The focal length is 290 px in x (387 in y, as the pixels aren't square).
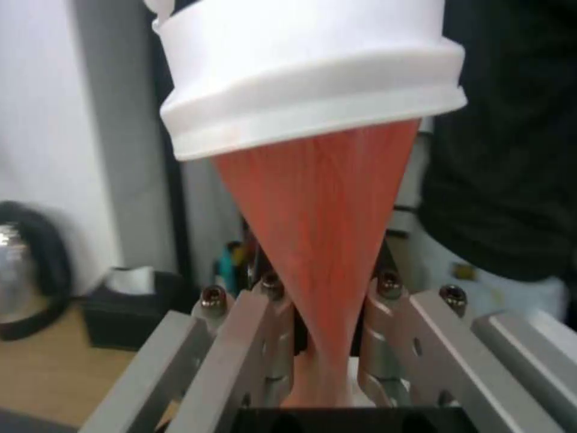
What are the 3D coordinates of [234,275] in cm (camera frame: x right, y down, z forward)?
(-19.5, 15.8, 103.8)

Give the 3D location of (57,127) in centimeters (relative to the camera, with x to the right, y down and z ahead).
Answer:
(-54.0, -15.3, 67.4)

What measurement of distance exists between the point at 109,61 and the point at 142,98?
100 millimetres

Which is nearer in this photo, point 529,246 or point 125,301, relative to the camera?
point 529,246

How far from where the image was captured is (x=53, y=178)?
730 millimetres

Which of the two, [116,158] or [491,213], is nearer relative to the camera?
[491,213]

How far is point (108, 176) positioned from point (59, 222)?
0.22 m

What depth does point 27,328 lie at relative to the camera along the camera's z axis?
2.325ft

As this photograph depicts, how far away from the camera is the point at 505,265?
0.60 meters

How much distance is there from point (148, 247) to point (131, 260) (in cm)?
5.5

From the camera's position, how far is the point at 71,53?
0.60 metres

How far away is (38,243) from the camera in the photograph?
2.281ft

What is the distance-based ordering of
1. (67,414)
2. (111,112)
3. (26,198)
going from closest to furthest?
1. (67,414)
2. (111,112)
3. (26,198)

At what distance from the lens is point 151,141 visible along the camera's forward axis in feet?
2.57

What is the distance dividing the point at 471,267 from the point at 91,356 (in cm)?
87.3

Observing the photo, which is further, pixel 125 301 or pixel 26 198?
pixel 26 198

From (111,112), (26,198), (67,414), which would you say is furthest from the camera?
(26,198)

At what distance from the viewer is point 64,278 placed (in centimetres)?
71.5

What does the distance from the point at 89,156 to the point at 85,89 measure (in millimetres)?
117

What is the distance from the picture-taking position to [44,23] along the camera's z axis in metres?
0.59

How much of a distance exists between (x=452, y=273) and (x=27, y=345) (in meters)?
1.01

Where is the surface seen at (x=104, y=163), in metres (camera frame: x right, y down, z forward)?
(-0.431, -0.091, 0.675)

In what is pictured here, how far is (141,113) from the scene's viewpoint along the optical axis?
742mm
